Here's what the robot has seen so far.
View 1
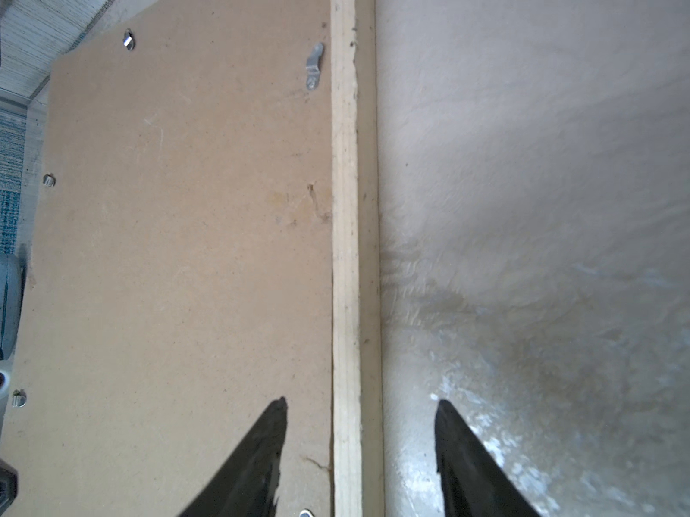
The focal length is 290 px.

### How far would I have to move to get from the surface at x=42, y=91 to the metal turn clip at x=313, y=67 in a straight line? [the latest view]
roughly 64.0 cm

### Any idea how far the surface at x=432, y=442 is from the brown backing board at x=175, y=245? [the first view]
roughly 19.5 cm

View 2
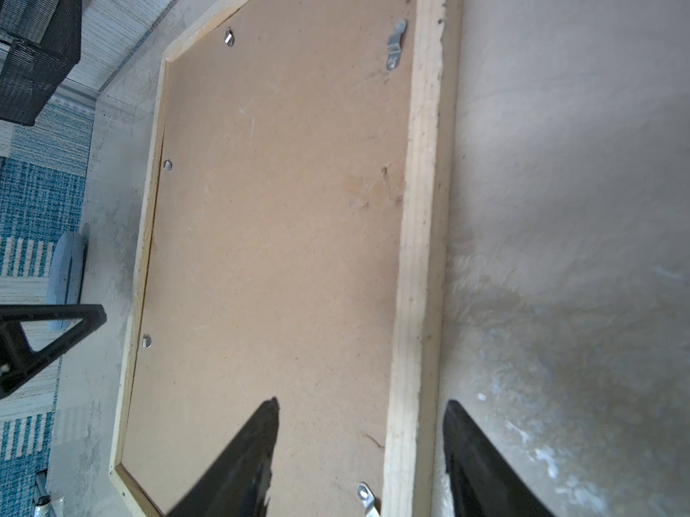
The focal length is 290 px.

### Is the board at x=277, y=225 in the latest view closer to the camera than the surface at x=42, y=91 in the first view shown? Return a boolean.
true

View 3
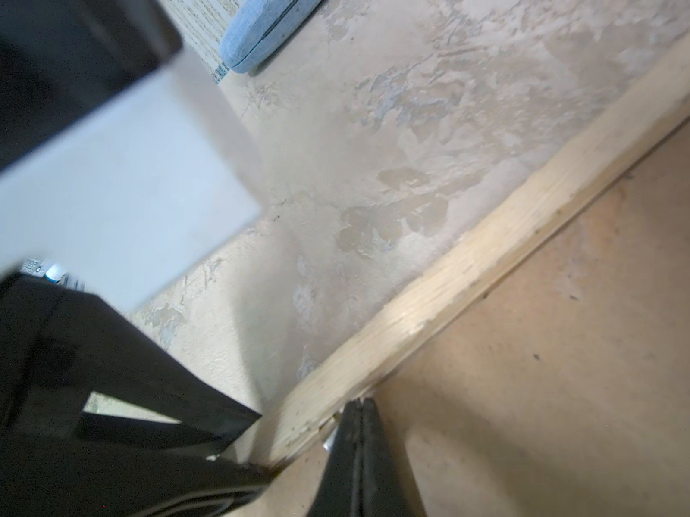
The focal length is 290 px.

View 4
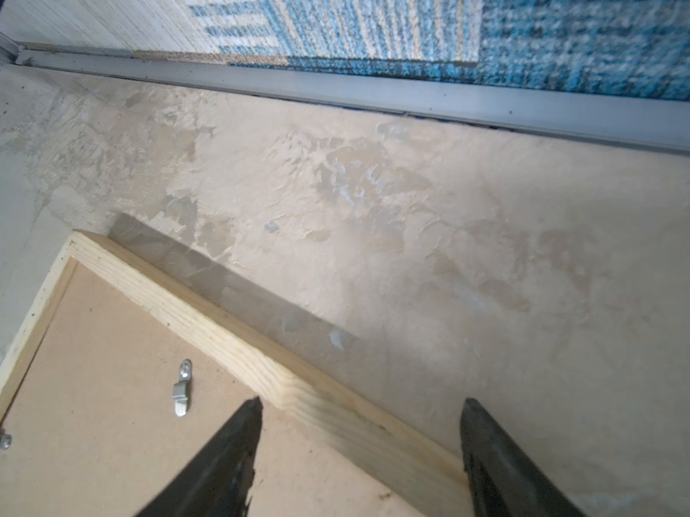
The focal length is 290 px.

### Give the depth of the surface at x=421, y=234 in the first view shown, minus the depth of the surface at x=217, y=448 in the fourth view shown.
5.7 cm

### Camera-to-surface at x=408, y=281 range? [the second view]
roughly 13.3 cm

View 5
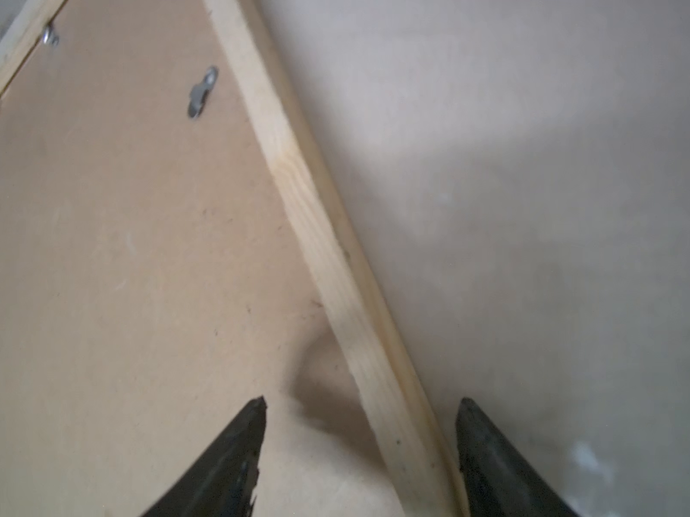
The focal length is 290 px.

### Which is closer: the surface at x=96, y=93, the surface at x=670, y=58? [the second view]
the surface at x=670, y=58

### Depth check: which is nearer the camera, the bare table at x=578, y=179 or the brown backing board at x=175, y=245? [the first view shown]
the bare table

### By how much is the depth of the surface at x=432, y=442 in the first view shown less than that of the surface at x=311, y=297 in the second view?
5.3 cm

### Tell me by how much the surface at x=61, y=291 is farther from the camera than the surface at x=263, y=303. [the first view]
roughly 12.5 cm

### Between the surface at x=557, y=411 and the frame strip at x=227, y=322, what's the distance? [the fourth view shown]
roughly 14.5 cm

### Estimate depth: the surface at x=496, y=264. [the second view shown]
roughly 12.0 cm

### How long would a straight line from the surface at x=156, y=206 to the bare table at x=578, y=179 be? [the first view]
roughly 25.7 cm

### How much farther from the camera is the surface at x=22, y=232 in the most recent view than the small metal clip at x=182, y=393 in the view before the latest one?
5.3 cm

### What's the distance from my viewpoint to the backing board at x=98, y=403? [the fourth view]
roughly 18.3 cm

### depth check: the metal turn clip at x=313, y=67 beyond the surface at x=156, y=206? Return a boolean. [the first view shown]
false

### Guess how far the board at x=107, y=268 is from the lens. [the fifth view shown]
roughly 16.5 cm

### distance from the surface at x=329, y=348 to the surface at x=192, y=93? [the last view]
roughly 12.7 cm

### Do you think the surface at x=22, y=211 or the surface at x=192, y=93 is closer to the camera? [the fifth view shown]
the surface at x=192, y=93

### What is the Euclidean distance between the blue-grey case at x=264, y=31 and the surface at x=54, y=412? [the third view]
roughly 29.7 cm

